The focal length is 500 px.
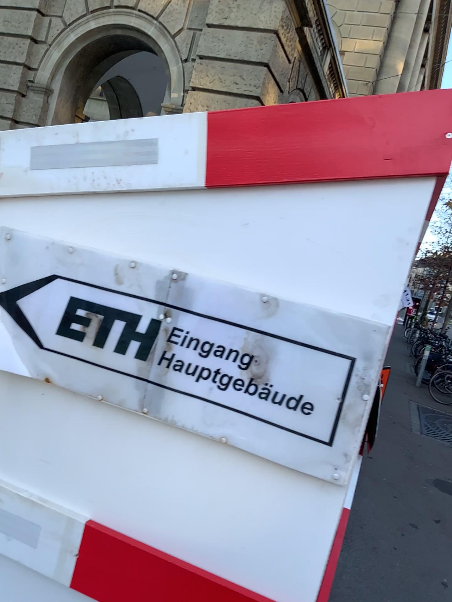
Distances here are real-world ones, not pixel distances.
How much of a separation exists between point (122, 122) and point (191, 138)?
152mm

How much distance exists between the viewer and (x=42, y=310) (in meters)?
1.06

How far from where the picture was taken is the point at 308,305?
90 centimetres

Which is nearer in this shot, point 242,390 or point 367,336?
point 367,336

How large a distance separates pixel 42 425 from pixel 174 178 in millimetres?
610

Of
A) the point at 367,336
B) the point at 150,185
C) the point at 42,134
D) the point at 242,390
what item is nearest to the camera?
the point at 367,336

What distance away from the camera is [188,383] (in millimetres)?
962

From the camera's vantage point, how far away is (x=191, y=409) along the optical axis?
97 centimetres

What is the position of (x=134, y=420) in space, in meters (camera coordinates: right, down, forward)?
(-0.19, 0.26, 1.03)

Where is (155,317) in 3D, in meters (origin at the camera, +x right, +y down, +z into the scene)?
(-0.14, 0.05, 0.98)

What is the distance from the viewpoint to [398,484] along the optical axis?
4.72 metres

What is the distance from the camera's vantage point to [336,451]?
90cm

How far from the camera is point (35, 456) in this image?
1.11 meters

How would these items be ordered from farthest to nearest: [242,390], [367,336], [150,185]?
1. [150,185]
2. [242,390]
3. [367,336]

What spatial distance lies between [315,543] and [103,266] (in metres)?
0.67

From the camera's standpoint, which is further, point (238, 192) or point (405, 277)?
point (238, 192)

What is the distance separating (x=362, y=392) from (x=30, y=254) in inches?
29.4

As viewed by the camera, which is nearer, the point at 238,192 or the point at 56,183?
the point at 238,192

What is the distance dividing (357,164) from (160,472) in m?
0.71

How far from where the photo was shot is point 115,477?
105cm

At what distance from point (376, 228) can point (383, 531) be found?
357 centimetres

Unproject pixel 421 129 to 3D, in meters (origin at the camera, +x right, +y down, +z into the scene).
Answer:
(0.34, -0.29, 0.87)

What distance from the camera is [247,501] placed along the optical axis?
97cm
